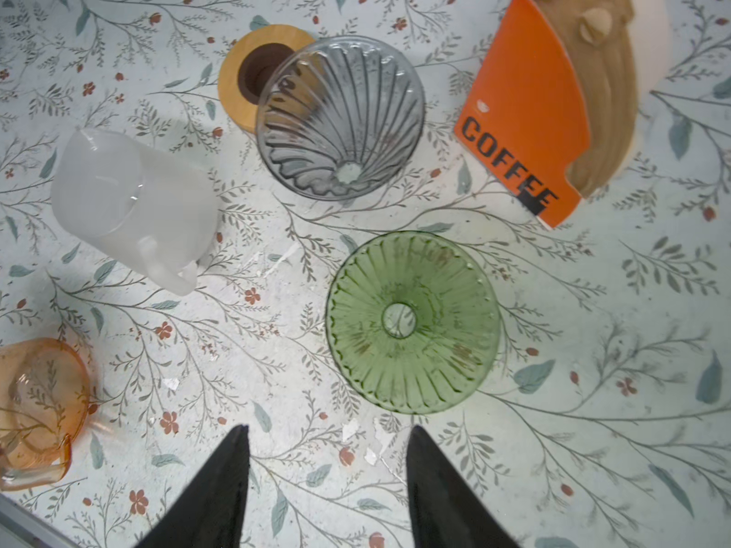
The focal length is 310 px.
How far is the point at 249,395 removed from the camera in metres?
0.251

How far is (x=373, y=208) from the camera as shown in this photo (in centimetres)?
27.2

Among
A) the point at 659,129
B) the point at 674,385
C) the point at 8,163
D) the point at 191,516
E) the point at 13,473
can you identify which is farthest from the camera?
the point at 8,163

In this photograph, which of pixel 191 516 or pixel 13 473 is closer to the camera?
pixel 191 516

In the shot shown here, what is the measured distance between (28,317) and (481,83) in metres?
0.449

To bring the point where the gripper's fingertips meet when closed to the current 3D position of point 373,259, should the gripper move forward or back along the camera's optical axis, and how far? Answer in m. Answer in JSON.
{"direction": "forward", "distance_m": 0.102}

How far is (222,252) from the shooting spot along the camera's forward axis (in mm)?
272

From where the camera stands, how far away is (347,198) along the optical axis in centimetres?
18.8

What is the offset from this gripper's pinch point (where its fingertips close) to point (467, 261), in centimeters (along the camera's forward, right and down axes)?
(8.7, 6.8, -5.5)

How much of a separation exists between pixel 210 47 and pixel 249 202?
0.574 ft

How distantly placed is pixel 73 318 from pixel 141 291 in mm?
75

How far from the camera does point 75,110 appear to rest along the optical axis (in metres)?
0.303

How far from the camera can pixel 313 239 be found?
0.887 feet

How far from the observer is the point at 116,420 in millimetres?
252

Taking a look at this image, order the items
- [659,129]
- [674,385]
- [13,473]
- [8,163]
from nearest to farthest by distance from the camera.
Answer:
[13,473]
[674,385]
[659,129]
[8,163]

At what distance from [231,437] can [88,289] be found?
0.990ft

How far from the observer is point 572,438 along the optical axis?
239 mm

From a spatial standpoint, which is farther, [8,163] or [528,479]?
[8,163]

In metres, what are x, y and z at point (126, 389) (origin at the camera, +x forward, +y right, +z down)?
(0.255, -0.216, 0.098)

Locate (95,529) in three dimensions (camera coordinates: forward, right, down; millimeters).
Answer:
(239, -230, 204)

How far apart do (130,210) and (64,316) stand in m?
0.173

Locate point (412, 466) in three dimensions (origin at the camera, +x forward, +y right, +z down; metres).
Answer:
(0.098, 0.014, 0.055)

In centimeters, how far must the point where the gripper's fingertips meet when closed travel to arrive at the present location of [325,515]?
18.9

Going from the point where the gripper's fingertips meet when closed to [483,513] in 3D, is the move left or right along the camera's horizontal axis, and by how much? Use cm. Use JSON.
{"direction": "right", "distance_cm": 3.6}

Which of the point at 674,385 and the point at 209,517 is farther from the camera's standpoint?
the point at 674,385

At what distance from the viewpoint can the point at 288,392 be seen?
25.1cm

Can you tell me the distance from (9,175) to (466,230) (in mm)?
485
